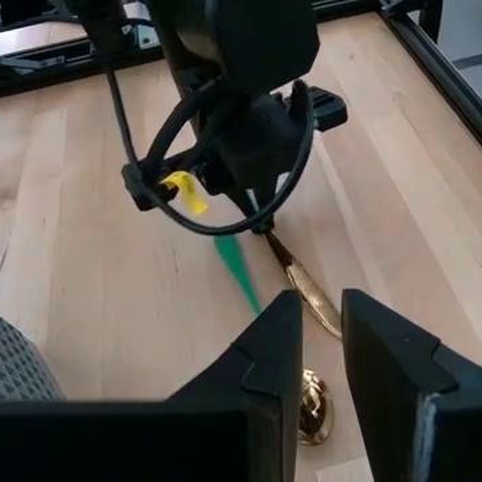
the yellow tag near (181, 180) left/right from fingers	8.1 centimetres left
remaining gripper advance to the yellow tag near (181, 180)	21.4 centimetres
